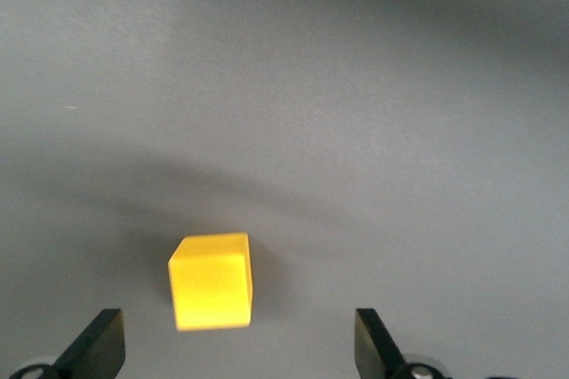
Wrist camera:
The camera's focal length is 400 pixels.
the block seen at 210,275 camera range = 25.2 centimeters
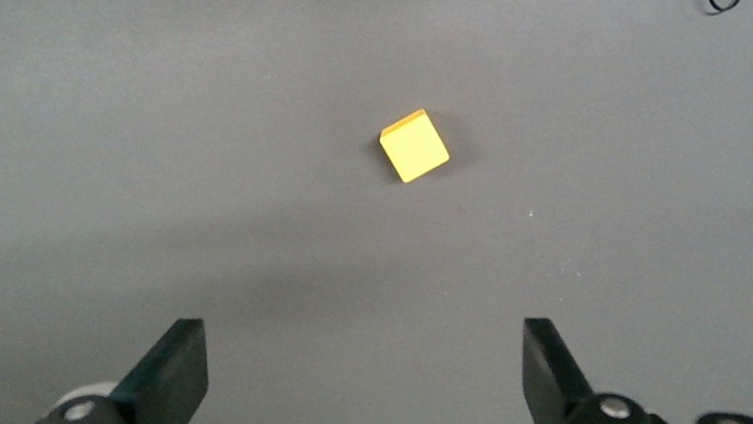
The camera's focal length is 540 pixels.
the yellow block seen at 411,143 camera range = 51.1 centimeters
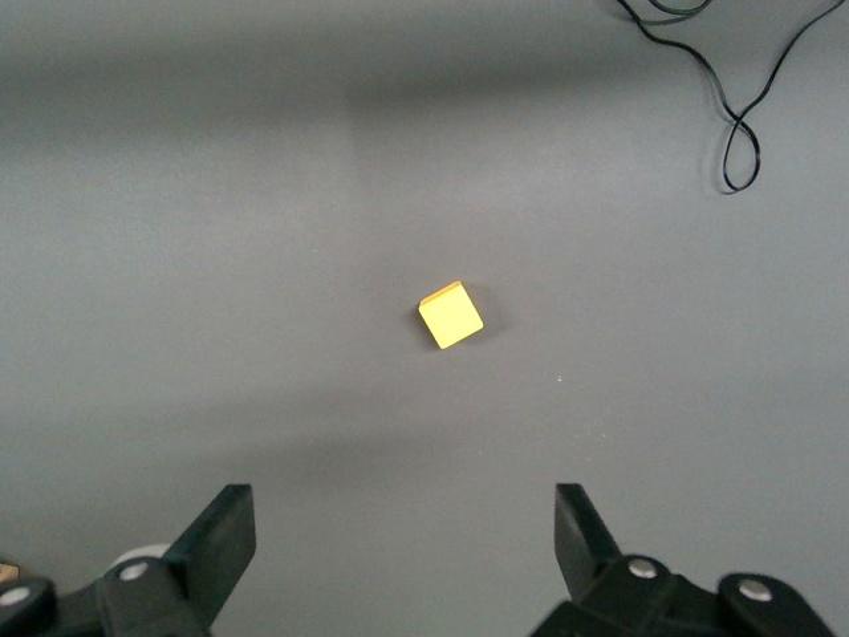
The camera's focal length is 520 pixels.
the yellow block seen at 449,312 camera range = 52.3 centimeters
